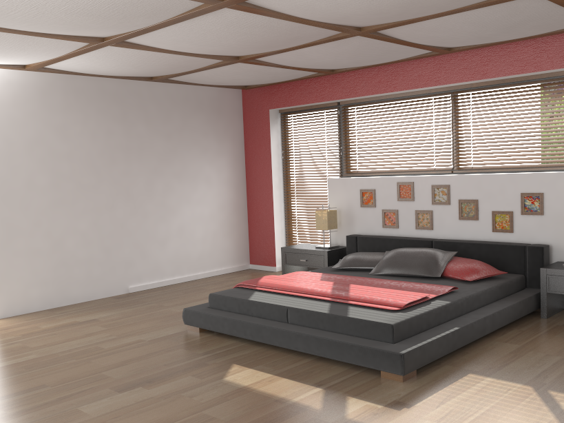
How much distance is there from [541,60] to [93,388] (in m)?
4.58

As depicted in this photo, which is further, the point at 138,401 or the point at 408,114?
the point at 408,114

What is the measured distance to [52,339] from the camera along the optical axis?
508 centimetres

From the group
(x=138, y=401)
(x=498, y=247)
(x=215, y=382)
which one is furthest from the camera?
(x=498, y=247)

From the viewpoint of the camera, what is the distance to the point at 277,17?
417 centimetres

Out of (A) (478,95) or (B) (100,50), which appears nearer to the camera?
(B) (100,50)

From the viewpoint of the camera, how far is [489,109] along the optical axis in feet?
19.7

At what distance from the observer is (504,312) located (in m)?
4.71

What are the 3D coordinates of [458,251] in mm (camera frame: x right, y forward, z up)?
(1692, 5850, -385)

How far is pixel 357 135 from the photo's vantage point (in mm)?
7141

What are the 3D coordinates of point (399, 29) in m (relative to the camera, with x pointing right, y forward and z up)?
(0.92, 4.77, 1.41)

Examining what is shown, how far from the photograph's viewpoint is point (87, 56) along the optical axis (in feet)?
17.1

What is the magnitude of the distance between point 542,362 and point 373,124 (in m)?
3.65

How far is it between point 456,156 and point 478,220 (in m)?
0.80

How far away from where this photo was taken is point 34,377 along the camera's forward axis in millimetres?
4118

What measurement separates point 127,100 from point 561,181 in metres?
4.57

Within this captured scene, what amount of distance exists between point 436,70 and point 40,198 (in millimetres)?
4213

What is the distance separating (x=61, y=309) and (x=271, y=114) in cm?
350

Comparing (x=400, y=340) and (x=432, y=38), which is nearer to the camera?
(x=400, y=340)

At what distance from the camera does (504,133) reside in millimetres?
5936

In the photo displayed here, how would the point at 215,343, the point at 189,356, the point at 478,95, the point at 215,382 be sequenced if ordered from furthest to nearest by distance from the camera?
1. the point at 478,95
2. the point at 215,343
3. the point at 189,356
4. the point at 215,382

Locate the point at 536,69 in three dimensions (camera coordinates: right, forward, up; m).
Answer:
(2.28, 5.51, 1.27)

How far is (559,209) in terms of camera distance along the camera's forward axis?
536cm
